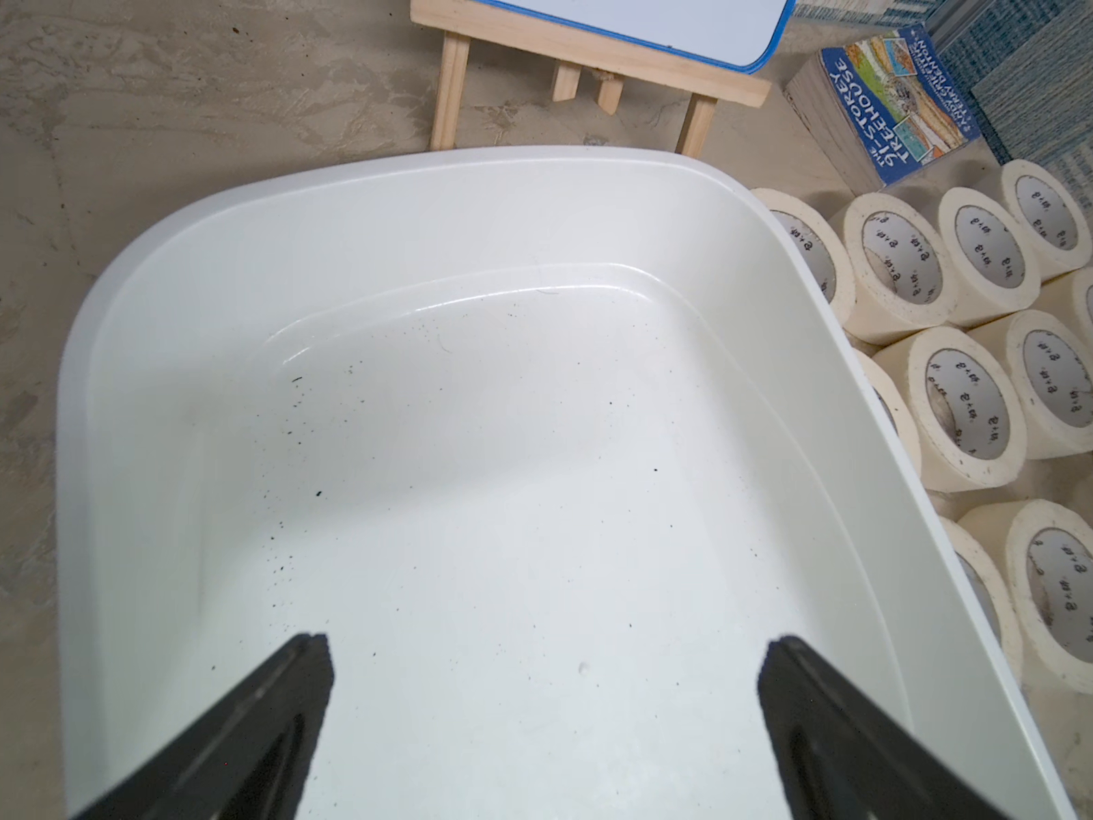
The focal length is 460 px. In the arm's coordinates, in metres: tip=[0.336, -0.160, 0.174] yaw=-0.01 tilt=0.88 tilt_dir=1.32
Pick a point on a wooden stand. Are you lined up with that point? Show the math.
Wooden stand: at (615, 58)
Where the gripper would land, going straight down: (469, 619)
Error right in the image ≈ 0.051 m
Error up in the image ≈ 0.272 m
Image right, in the arm's axes = (cos(yaw), sin(yaw)) = (cos(-0.01), sin(-0.01)) = (1.000, -0.010)
Image up, in the arm's axes = (-sin(yaw), cos(yaw)) = (0.010, 1.000)
Move = error right × image right + error up × image up = 0.051 × (1.000, -0.010) + 0.272 × (0.010, 1.000) = (0.054, 0.271) m
New position = tip + move = (0.336, -0.160) + (0.054, 0.271) = (0.390, 0.111) m
Distance to move = √(0.054² + 0.271²) = 0.276 m
Lined up (within 0.02 m)? 0.276 ≥ 0.02, so no
